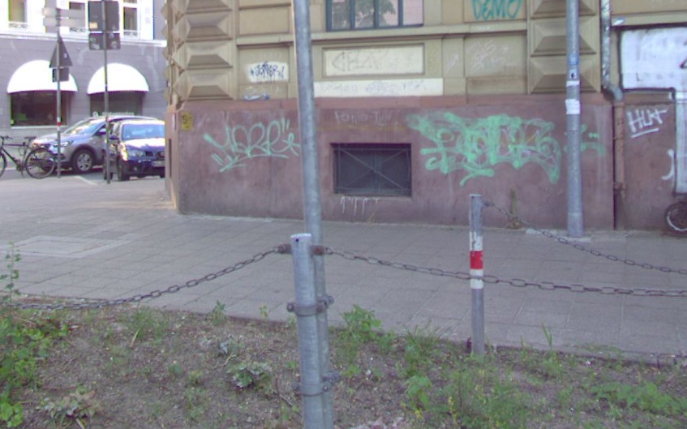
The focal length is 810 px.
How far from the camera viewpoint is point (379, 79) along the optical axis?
850 cm

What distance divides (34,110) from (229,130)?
116ft

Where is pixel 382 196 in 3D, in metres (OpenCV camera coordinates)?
(0.40, -0.19, 8.69)

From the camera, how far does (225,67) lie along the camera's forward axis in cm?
906

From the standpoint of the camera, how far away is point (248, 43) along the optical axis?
8.98m

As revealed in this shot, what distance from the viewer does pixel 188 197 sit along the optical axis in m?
9.27

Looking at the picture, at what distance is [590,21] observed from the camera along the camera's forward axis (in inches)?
302

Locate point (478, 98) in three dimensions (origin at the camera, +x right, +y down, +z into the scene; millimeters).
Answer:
(1340, -1133, 8115)

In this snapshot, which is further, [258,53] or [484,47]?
[258,53]

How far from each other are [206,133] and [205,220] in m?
0.97

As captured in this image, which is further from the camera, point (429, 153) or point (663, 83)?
point (429, 153)

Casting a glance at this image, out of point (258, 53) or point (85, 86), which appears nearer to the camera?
point (258, 53)

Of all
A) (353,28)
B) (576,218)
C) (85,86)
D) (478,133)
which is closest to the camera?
(576,218)

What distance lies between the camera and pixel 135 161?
16882mm

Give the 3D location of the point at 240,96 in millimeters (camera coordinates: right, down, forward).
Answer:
(-1177, -1298, 9109)

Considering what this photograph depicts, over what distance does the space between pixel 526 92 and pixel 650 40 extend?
3.96 feet

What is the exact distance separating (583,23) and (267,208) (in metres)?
3.78

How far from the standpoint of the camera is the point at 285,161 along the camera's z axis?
8.84 m

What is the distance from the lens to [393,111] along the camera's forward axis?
836 cm

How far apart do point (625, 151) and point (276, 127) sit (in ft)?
11.6

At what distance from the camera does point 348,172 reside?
8.87m

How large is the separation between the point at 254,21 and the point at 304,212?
219cm

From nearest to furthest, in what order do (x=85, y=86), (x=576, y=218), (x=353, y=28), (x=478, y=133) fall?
(x=576, y=218) < (x=478, y=133) < (x=353, y=28) < (x=85, y=86)
